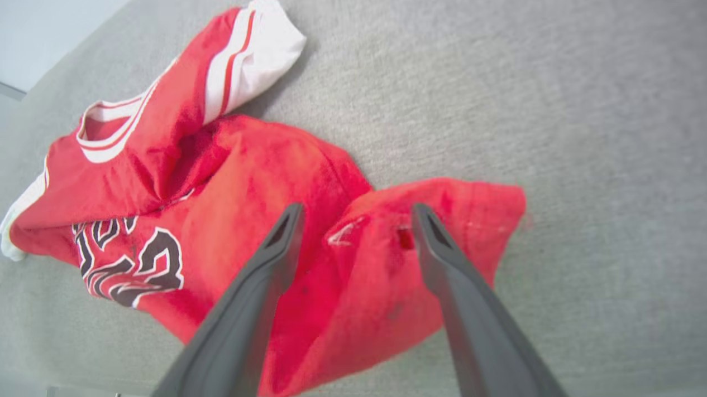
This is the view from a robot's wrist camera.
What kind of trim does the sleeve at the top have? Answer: White with a red stripe
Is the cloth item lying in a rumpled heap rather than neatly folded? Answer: Yes, it is lying rumpled and unfolded.
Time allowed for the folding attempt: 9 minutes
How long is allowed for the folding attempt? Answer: 9 minutes
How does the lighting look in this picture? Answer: Bright and slightly washed out
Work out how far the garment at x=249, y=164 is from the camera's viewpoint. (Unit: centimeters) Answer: approximately 13.3 cm
